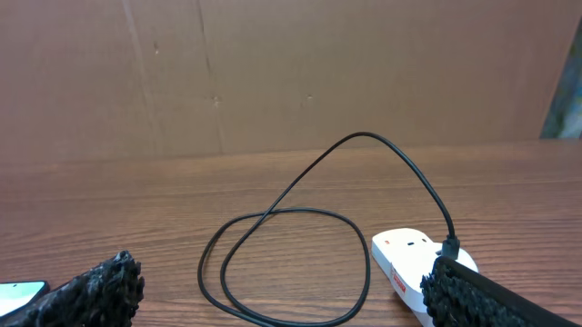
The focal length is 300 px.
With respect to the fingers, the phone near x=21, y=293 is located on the left.
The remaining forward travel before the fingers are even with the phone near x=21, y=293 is 16 centimetres.
